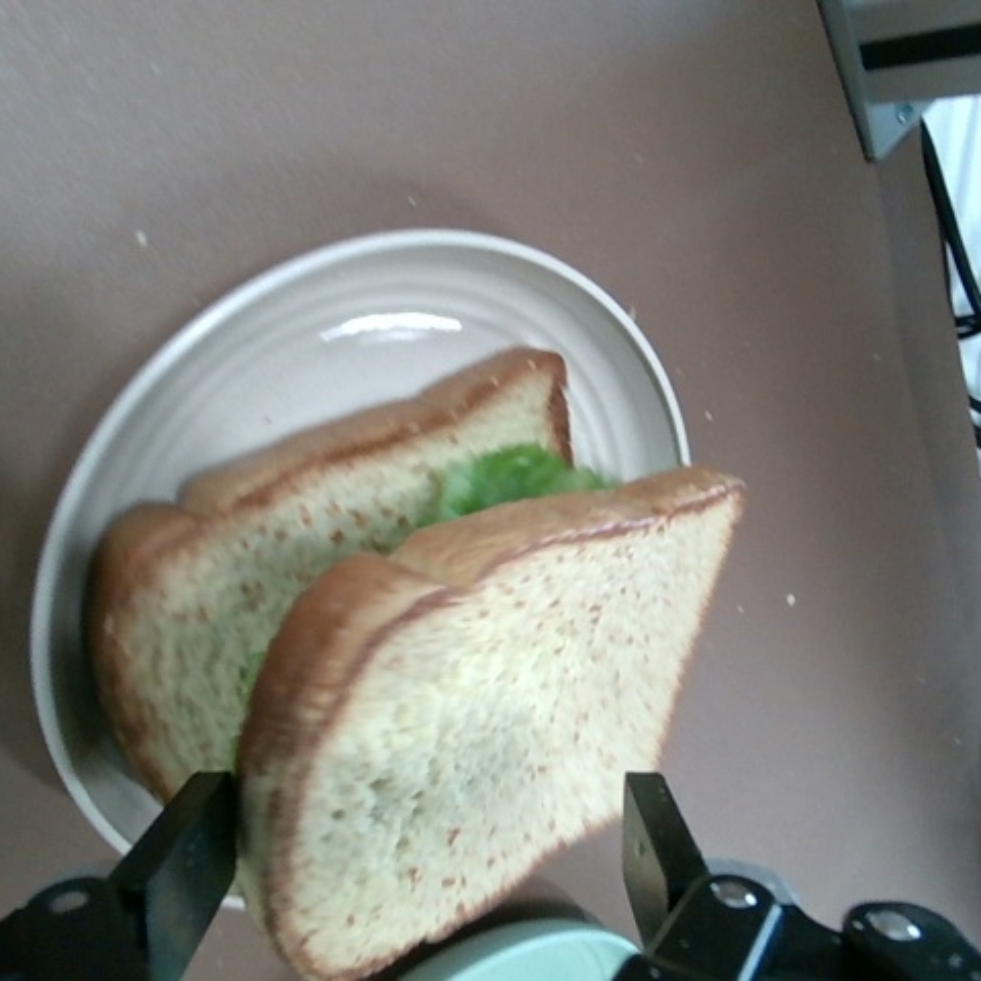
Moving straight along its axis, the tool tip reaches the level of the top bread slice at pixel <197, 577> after 19mm.
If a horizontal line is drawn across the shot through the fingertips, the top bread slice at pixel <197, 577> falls above it.
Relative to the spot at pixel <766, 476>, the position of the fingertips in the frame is lower.
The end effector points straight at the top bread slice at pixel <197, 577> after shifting 54mm left and 43mm up.
